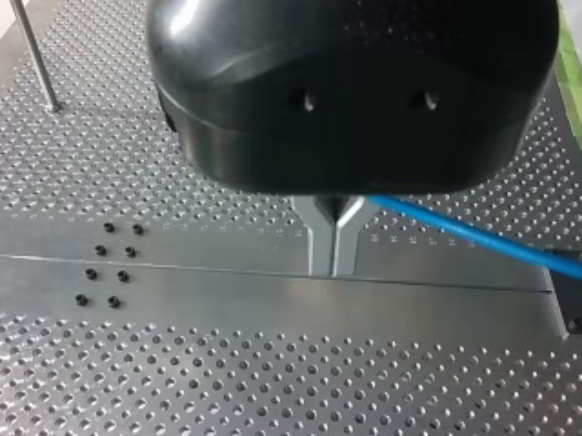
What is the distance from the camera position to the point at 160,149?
0.661 m

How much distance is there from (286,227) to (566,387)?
29.8 centimetres

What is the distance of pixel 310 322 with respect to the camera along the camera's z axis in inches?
19.94

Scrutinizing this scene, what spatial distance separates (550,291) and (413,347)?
15.3cm

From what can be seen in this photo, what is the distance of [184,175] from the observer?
2.081 feet

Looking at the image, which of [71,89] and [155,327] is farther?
[71,89]

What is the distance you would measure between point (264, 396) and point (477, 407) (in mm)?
177

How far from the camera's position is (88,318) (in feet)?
1.653

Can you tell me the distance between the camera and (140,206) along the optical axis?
1.964ft

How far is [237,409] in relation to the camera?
45.5 cm

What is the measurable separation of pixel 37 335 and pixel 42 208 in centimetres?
16.0

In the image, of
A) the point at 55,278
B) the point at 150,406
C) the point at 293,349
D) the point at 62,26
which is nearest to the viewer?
the point at 150,406

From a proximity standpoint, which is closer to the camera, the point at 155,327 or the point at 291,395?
the point at 291,395

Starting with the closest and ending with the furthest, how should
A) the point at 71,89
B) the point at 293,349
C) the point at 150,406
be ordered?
the point at 150,406, the point at 293,349, the point at 71,89

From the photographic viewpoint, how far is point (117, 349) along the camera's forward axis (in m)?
0.486

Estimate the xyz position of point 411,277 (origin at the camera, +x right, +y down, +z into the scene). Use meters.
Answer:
(0.119, 0.058, 0.543)

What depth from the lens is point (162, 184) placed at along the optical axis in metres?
0.622

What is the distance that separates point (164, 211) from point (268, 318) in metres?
0.175

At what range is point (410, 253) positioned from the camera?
1.846 ft

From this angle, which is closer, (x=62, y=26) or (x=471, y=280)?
(x=471, y=280)

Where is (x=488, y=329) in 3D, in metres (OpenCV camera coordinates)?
(0.181, 0.103, 0.505)

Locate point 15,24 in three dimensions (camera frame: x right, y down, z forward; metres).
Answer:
(-0.414, -0.291, 0.843)

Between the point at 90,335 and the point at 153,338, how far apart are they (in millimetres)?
58
